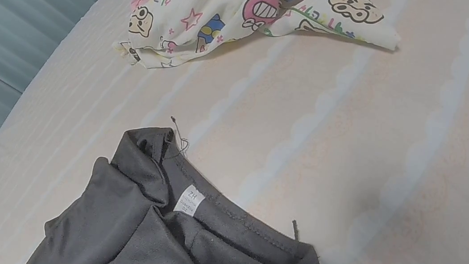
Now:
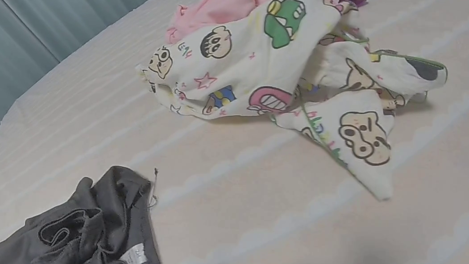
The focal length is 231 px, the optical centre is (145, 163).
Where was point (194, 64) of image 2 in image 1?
[176, 6]
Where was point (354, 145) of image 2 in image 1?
[350, 14]
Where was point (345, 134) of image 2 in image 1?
[339, 9]
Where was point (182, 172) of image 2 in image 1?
[201, 108]
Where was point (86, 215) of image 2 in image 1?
[117, 184]
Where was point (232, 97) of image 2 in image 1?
[221, 25]
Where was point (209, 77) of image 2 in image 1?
[194, 14]
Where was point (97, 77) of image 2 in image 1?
[71, 80]
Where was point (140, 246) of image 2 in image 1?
[191, 188]
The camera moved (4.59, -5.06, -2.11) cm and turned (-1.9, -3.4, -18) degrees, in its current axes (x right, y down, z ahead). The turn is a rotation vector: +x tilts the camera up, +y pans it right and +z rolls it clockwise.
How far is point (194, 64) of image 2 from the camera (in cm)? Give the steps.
Same point in image 1: (176, 6)
Lens distortion: too large to triangulate
Depth by eye ≈ 23.4 cm
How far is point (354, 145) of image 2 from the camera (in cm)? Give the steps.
Same point in image 1: (350, 14)
Lens distortion: too large to triangulate
Depth by eye ≈ 13.1 cm
